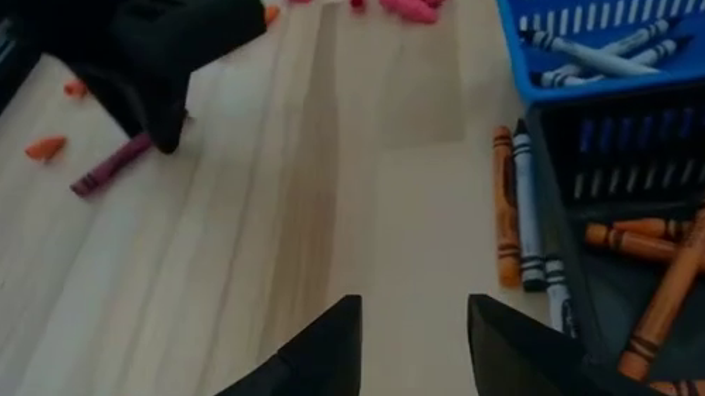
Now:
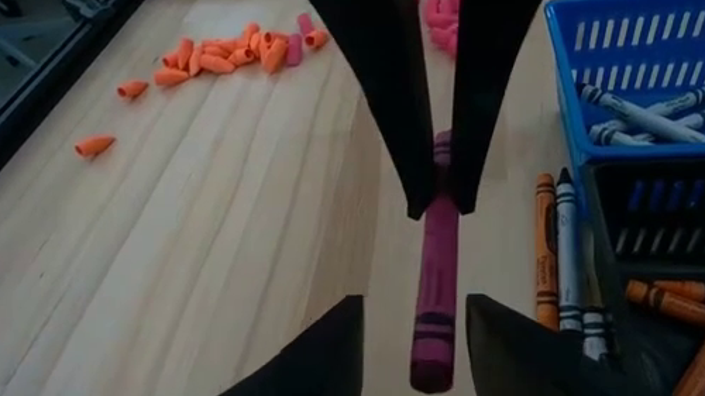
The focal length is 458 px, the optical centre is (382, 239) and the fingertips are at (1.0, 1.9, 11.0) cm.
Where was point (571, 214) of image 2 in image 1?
[529, 165]
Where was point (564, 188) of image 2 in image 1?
[521, 139]
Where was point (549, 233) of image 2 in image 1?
[507, 186]
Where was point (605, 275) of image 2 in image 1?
[557, 222]
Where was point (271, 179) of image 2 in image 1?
[228, 161]
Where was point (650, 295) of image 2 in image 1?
[610, 236]
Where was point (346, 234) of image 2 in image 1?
[306, 210]
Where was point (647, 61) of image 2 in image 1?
[597, 0]
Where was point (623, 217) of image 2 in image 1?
[576, 161]
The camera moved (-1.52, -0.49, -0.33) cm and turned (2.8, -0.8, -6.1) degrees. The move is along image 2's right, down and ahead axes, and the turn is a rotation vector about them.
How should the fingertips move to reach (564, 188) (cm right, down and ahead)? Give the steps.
Same point in image 1: (521, 139)
Lens distortion: small
Corrected for the turn = (521, 139) rotated by (-2.8, 0.8, 6.1) degrees = (535, 177)
Shift in x = 535 - 564 = -29 px
Pixels from centre = 535 - 382 = 153 px
Depth = (focal length * move right - pixels from centre * move ahead) / shift = (458 * (-1.52) - 153 * (-0.33)) / (-29) = (-696.16 - (-50.49)) / (-29) = -645.67 / (-29) = 22.3 cm
Right of the camera = (x - centre x) * depth / focal length = (564 - 382) * 22.3 / 458 = 8.9 cm
Down from the camera = (y - centre y) * depth / focal length = (188 - 239) * 22.3 / 458 = -2.5 cm
From the fingertips = (right, down, depth) - fingertips = (8.9, -2.5, 22.3) - (1.0, 1.9, 11.0) = (7.9, -4.4, 11.3) cm
Between the fingers? no
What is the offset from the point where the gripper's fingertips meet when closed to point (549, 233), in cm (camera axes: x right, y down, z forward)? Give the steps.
Same point in image 1: (507, 186)
Lens distortion: small
Corrected for the turn = (507, 186) rotated by (-2.8, 0.8, 6.1) degrees = (517, 222)
Shift in x = 517 - 549 = -32 px
Pixels from centre = 517 - 382 = 135 px
Depth = (focal length * move right - pixels from centre * move ahead) / shift = (458 * (-1.52) - 135 * (-0.33)) / (-32) = (-696.16 - (-44.55)) / (-32) = -651.61 / (-32) = 20.4 cm
Right of the camera = (x - centre x) * depth / focal length = (549 - 382) * 20.4 / 458 = 7.4 cm
Down from the camera = (y - centre y) * depth / focal length = (233 - 239) * 20.4 / 458 = -0.3 cm
From the fingertips = (right, down, depth) - fingertips = (7.4, -0.3, 20.4) - (1.0, 1.9, 11.0) = (6.4, -2.2, 9.4) cm
Between the fingers? no
